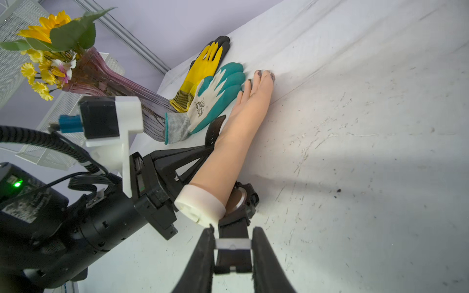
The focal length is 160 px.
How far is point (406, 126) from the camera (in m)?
0.146
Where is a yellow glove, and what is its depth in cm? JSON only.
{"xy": [204, 67], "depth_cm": 43.8}
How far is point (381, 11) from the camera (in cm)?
20.6
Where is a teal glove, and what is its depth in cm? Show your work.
Pixel: (218, 88)
Edge pixels: (165, 139), (243, 67)
Size in pixels = sqrt((243 - 165)^2 + (139 - 67)^2) = 106 px
Physical size: about 22.2 cm
Depth = focal length * physical size / size in pixels = 160 * 22.2 / 106 = 33.5 cm
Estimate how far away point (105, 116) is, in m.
0.142
